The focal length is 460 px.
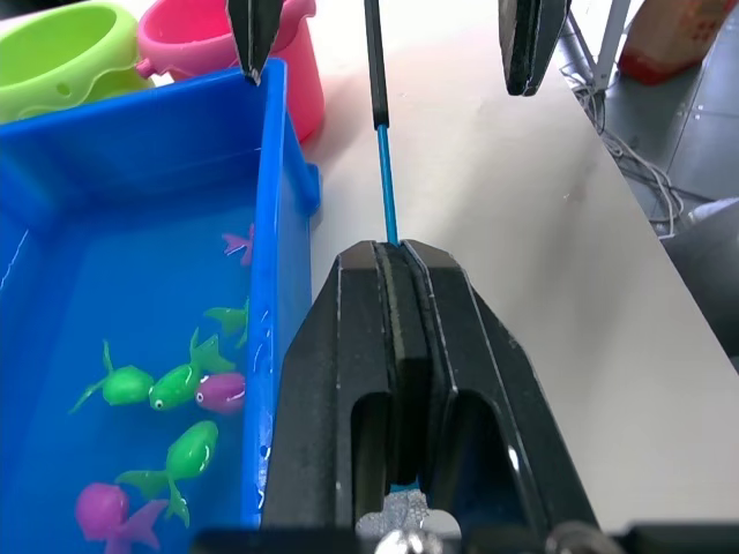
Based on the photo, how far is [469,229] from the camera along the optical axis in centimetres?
27.5

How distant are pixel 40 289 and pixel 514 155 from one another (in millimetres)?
319

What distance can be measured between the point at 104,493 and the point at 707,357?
0.870 feet

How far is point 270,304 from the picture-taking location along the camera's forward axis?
160 mm

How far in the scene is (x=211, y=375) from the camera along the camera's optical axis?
0.209m

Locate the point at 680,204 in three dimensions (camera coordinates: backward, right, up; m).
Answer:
(-1.013, 0.710, 0.156)

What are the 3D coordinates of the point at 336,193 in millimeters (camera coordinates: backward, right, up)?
(-299, -21, 53)

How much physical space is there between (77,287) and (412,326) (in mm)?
280

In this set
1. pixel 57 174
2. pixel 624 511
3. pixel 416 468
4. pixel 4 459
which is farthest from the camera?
pixel 57 174

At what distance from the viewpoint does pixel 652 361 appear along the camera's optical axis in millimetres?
202

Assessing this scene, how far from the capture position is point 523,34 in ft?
0.390

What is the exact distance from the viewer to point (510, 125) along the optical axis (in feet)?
1.095

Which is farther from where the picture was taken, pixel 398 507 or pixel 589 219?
pixel 589 219

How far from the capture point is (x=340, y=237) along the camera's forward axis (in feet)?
0.893

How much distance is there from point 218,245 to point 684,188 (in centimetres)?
114.9

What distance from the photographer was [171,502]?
18.0 centimetres

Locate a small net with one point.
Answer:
[387,186]
